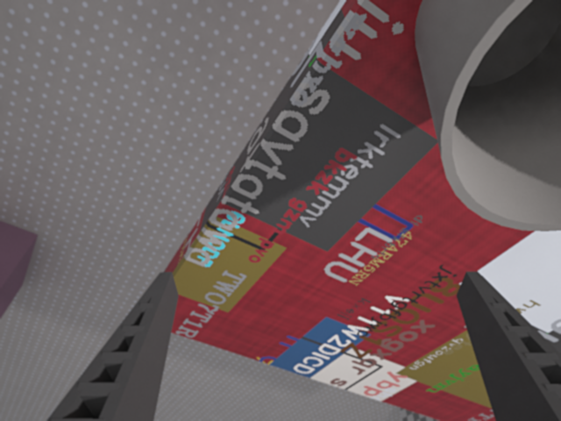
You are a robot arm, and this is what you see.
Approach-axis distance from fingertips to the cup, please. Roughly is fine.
approximately 7 centimetres
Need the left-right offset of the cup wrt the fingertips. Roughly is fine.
right: 8 centimetres
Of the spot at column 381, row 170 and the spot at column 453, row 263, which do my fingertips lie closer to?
the spot at column 381, row 170
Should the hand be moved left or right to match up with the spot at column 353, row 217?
right
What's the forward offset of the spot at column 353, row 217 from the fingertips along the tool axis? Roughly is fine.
approximately 9 centimetres
